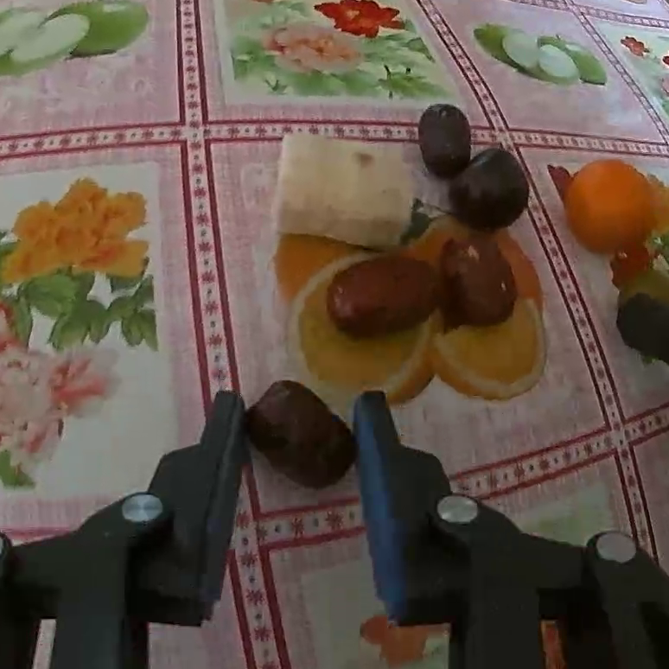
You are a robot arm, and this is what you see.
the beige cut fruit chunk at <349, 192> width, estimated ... 37 mm
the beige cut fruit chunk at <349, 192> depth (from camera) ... 138 mm
